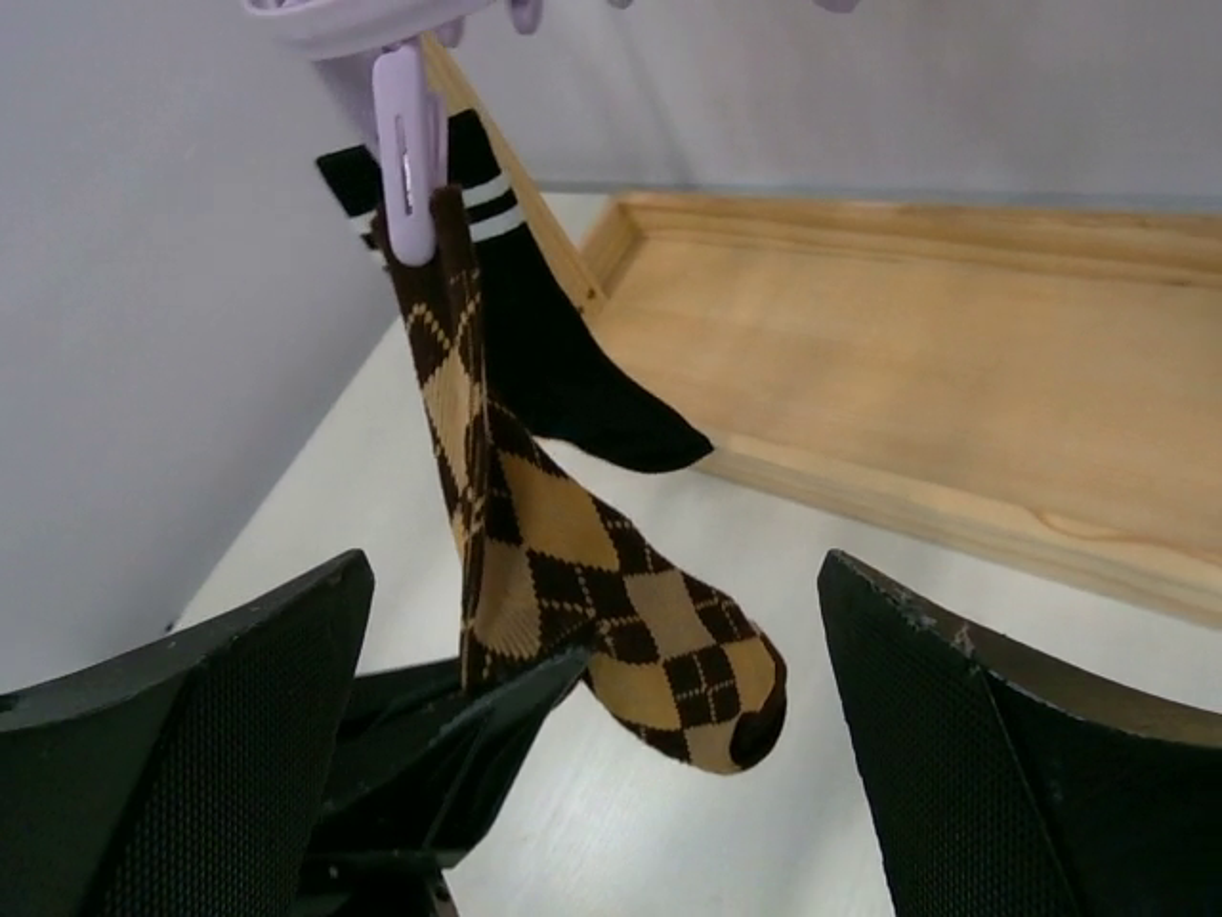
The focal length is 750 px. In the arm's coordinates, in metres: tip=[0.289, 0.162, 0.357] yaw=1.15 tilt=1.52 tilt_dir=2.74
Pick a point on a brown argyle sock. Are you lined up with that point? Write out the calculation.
Brown argyle sock: pixel (558, 572)
Spot straight below the gripper: (858, 846)
Offset right in the picture ≈ -0.049 m
Offset up in the picture ≈ 0.047 m
Picture right, in the arm's axes = (cos(yaw), sin(yaw)) = (cos(1.15), sin(1.15)) = (0.408, 0.913)
Picture up, in the arm's axes = (-sin(yaw), cos(yaw)) = (-0.913, 0.408)
Move = offset right × picture right + offset up × picture up = -0.049 × (0.408, 0.913) + 0.047 × (-0.913, 0.408) = (-0.063, -0.026) m
Goal = tip + move = (0.289, 0.162) + (-0.063, -0.026) = (0.226, 0.136) m
Distance to move = √((-0.063)² + (-0.026)²) = 0.068 m
Lined up (within 0.02 m)? 0.068 ≥ 0.02, so no
